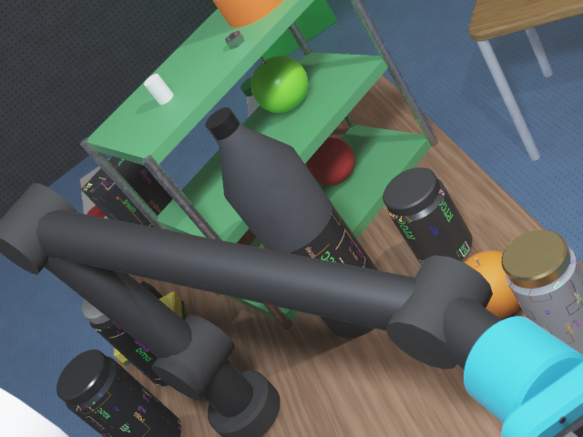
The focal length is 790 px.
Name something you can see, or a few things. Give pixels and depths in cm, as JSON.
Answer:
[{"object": "nut", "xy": [234, 39], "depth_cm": 90.0}, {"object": "jar", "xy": [547, 284], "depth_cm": 68.1}, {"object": "cap", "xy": [158, 89], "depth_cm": 89.1}, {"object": "bottle", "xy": [283, 201], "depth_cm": 79.3}]

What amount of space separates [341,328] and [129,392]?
0.251 m

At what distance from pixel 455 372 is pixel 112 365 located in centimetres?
37.8

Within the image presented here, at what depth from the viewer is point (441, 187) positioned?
0.879 meters

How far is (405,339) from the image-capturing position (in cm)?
62.9

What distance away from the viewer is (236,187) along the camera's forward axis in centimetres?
79.1

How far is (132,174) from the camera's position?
45.96 inches

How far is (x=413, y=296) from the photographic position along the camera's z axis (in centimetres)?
62.2

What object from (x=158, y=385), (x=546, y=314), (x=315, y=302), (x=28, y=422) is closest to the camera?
(x=28, y=422)

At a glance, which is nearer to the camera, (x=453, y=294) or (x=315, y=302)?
(x=453, y=294)

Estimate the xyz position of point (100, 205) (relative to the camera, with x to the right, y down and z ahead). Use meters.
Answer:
(-0.279, -0.019, 1.158)

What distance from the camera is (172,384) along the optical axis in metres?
0.853

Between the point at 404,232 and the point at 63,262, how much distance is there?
0.371 metres

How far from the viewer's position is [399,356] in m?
0.867

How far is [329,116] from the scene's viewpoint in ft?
3.212

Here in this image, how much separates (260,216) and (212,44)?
26.4 cm

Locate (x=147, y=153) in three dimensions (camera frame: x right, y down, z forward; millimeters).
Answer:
(-153, -69, 836)

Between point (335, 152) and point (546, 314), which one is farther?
point (335, 152)
